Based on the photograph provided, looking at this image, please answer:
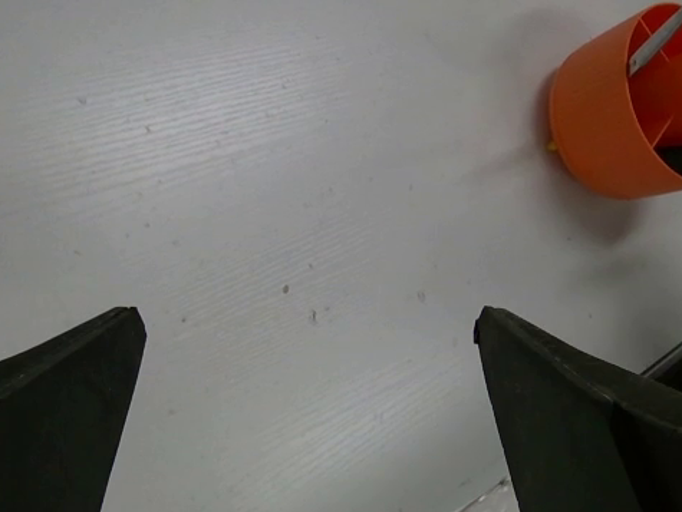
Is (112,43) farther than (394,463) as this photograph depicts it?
No

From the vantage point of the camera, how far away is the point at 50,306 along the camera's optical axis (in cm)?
31.6

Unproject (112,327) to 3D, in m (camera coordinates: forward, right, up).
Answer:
(0.129, -0.053, -0.017)

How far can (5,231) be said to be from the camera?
0.310 meters

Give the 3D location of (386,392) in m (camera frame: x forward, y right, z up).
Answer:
(0.402, 0.033, -0.098)

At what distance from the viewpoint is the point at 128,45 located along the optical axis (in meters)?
0.352

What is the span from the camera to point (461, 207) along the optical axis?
0.451 m

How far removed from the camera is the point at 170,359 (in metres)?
0.341

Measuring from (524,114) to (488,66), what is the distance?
0.171 feet

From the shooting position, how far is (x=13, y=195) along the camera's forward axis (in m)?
0.314

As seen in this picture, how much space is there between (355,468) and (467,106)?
29.7cm

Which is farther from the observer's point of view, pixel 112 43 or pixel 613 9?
pixel 613 9

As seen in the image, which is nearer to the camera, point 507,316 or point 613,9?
point 507,316

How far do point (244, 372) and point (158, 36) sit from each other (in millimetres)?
224

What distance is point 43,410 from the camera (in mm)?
99

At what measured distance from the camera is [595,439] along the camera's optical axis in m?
0.087

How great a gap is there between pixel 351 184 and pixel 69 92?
192 mm

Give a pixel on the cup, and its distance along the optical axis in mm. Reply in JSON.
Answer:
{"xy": [638, 105], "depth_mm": 451}
